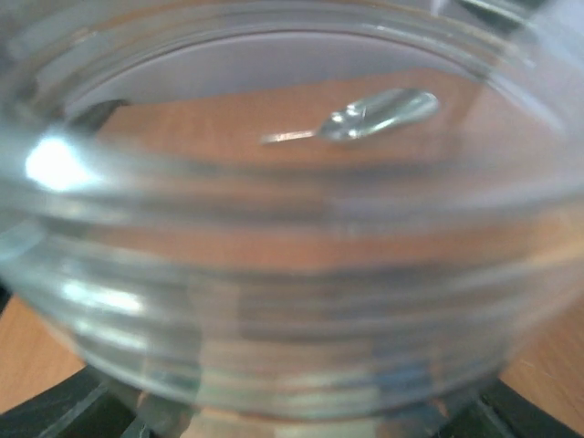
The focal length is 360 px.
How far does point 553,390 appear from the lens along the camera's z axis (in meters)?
0.18

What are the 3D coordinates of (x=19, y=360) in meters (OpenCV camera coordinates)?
(-0.168, 0.088, 0.218)

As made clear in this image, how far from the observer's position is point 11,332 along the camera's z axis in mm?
235

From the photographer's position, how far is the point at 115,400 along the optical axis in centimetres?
6.4

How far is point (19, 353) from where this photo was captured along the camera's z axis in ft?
0.73

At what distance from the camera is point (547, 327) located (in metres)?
0.21

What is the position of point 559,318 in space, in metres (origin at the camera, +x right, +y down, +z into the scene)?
(0.161, 0.060, 0.213)

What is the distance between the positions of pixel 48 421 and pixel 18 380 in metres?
0.21

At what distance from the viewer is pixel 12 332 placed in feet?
0.77

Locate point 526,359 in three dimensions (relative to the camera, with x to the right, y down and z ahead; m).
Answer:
(0.129, 0.078, 0.195)

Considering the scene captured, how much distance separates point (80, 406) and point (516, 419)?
0.226 feet

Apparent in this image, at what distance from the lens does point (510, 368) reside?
19.3 cm

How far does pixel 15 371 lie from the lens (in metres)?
0.21

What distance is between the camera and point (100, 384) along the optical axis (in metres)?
0.07
